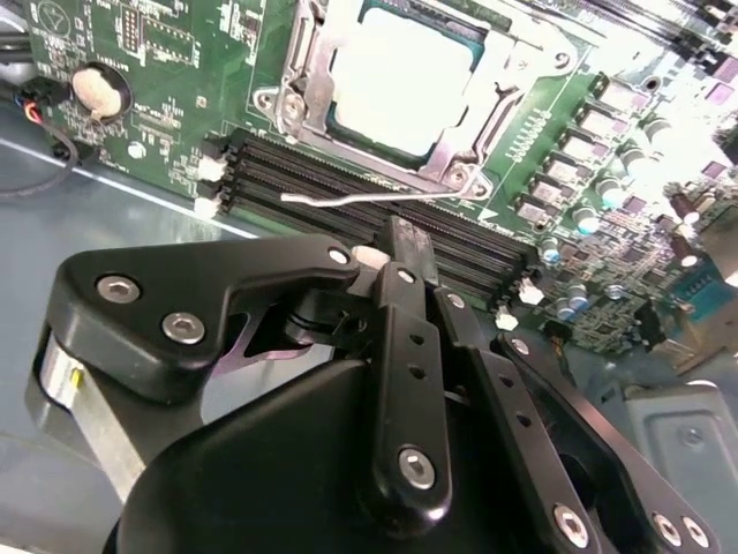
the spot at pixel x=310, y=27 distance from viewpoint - 6 inches
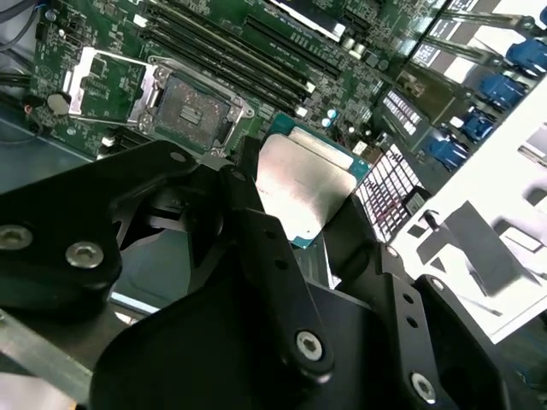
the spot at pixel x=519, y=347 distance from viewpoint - 68 inches
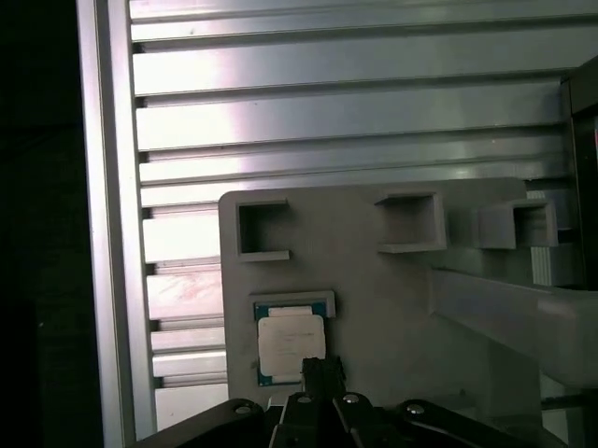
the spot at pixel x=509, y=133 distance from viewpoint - 11 inches
